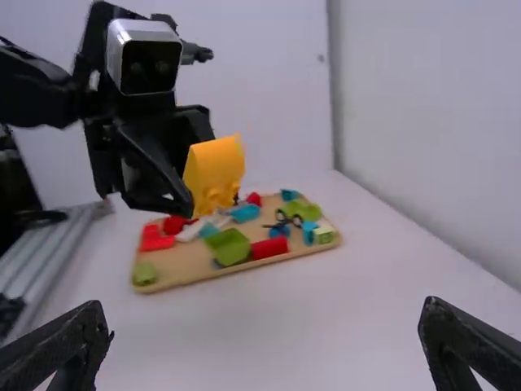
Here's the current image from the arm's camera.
Q: Sideways distance, fingertips to the yellow block?
A: Maybe 1.1 in left.
Q: Along the gripper's pointing direction, how far is the fingertip plane from the yellow block?
A: That'd be 4.2 in.
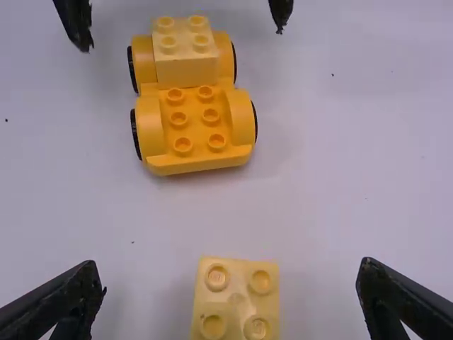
Q: Sideways distance, fingertips to the block at (236, 299)?
A: Maybe 0.1 in right.
